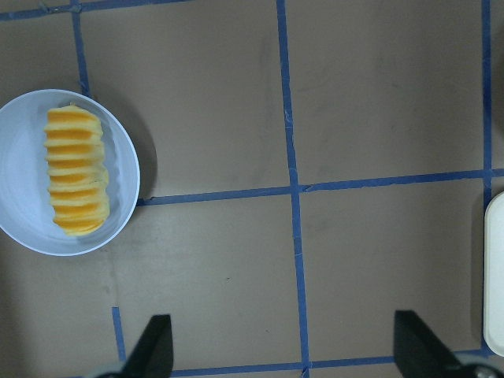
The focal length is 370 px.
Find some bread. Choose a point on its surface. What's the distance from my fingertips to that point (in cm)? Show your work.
Where the fingertips would meet: at (280, 320), depth: about 16.0 cm
Bread: at (77, 172), depth: about 41.5 cm
Forward = object depth - fingertip depth = 41.5 - 16.0 = 25.5 cm
Right of the fingertips: about -21.1 cm
Down from the fingertips: about -7.6 cm
Straight-line distance = sqrt(forward^2 + right^2 + down^2) = sqrt(25.5^2 + (-21.1)^2 + (-7.6)^2) = 34.0 cm
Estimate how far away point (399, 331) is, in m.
0.139
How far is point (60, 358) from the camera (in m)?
0.496
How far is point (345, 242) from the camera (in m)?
0.465
